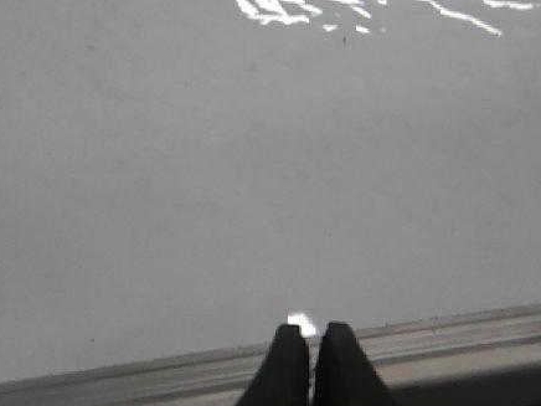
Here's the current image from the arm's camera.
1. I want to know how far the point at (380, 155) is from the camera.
18.0 cm
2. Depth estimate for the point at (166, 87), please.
18.2 cm
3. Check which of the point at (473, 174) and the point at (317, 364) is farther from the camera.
the point at (473, 174)
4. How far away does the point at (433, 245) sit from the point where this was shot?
17.6 cm
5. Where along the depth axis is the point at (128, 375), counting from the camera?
16.5 cm
